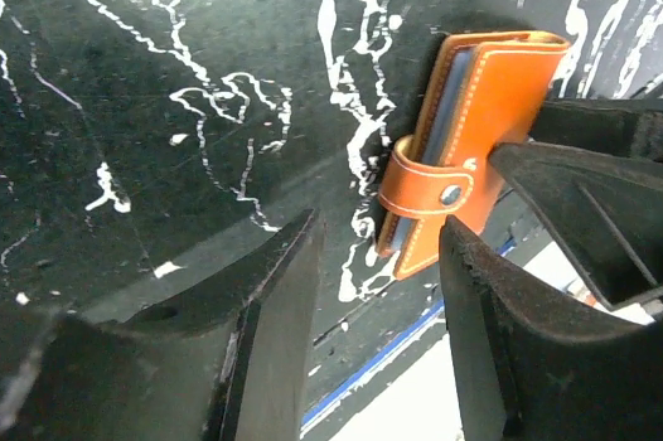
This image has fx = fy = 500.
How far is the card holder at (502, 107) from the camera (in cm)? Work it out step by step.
Physical span: about 11.4 cm
Opposite edges: (395, 277), (512, 31)
Span in the image = sqrt((512 - 395)^2 + (277 - 31)^2) = 272 px
Depth = focal length * physical span / span in the image = 500 * 11.4 / 272 = 21.0 cm
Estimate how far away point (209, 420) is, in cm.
6.2
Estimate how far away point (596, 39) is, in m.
0.273
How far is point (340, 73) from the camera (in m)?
0.147
